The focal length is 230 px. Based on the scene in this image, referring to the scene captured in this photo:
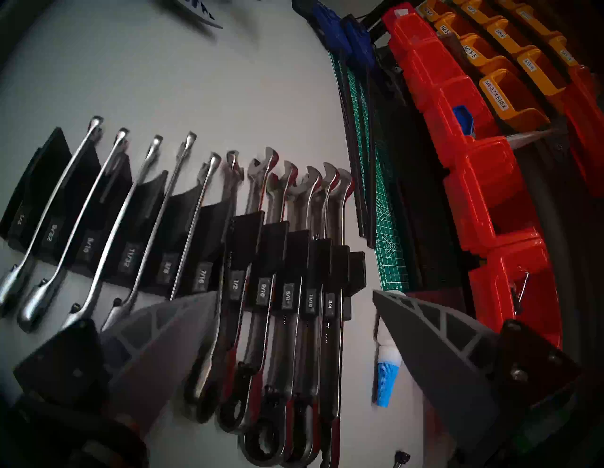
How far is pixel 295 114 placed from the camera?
0.252m

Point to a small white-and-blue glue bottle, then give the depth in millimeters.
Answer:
(387,376), 189 millimeters

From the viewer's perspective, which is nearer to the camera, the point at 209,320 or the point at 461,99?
the point at 209,320

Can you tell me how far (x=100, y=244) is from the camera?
0.309 feet

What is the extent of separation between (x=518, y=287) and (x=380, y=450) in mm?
222

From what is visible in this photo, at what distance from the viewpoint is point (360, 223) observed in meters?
0.255

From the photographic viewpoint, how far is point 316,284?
0.488ft

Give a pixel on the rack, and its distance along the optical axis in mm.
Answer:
[183, 208], 125 mm

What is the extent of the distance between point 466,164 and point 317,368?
228mm

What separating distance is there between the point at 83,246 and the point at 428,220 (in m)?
0.433

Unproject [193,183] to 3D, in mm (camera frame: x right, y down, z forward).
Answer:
(-73, -34, 155)

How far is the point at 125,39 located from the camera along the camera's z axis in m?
0.150

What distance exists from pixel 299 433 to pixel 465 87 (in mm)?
373

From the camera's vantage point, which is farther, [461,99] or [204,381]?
[461,99]

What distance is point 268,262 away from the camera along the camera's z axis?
13.5 cm

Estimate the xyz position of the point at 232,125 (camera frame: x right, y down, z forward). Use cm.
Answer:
(-5.7, -9.3, 19.3)

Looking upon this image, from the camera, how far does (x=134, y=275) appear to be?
0.102 m

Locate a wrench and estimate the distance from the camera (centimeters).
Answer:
(84, 204), 9.5 centimeters

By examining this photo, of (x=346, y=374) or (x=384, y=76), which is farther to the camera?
(x=384, y=76)

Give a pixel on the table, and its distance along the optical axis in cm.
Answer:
[163,64], 16.7 cm

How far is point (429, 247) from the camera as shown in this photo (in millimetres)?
347
